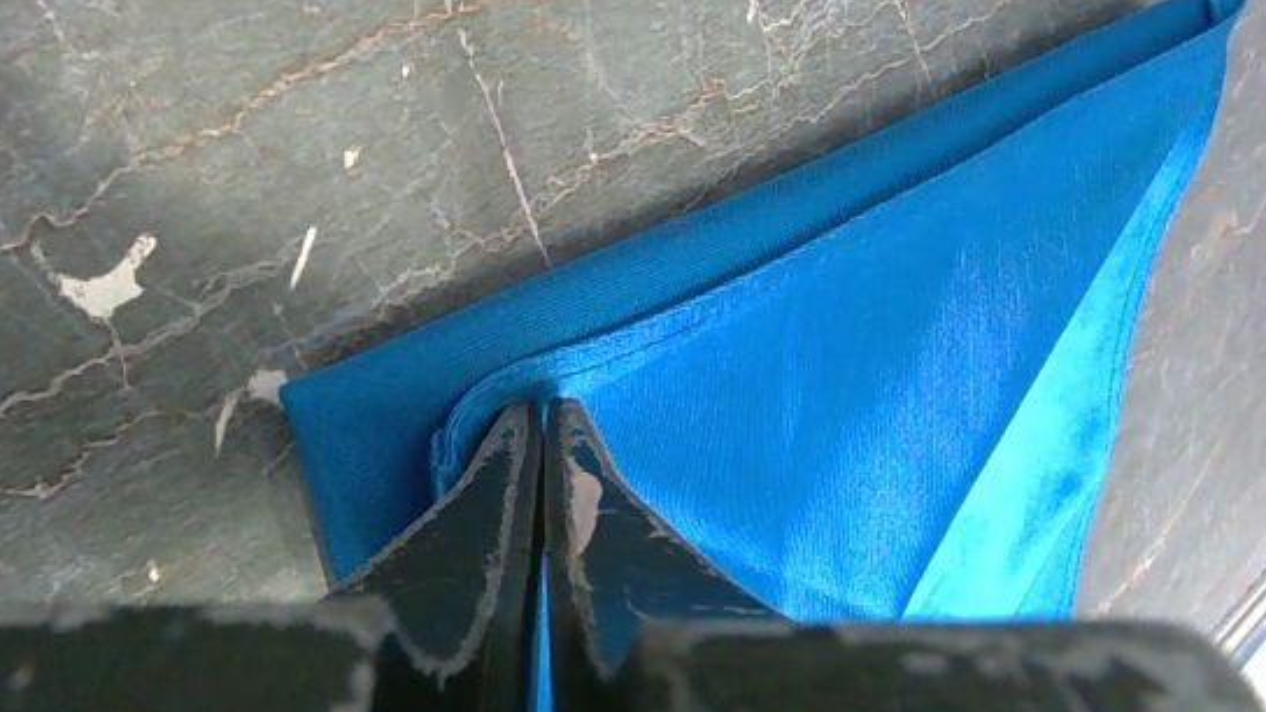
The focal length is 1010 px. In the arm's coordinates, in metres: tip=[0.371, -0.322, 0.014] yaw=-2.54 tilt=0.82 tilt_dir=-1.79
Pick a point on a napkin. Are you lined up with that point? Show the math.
Napkin: at (925, 319)
Going straight down, the gripper lands at: (518, 411)
Gap right in the image: about 0.100 m
Gap up in the image: about -0.009 m, after correcting for the viewing angle (in raw pixels, the point is above the landing spot)
Image right, in the arm's axes = (cos(yaw), sin(yaw)) = (cos(-2.54), sin(-2.54)) = (-0.824, -0.566)
Image up, in the arm's axes = (-sin(yaw), cos(yaw)) = (0.566, -0.824)
Move = gap right * image right + gap up * image up = 0.100 * (-0.824, -0.566) + (-0.009) * (0.566, -0.824) = (-0.087, -0.049) m
Target = tip + move = (0.371, -0.322) + (-0.087, -0.049) = (0.284, -0.371) m
Distance to move = sqrt((-0.087)^2 + (-0.049)^2) = 0.100 m
Lined up (within 0.02 m)? 0.100 >= 0.02, so no
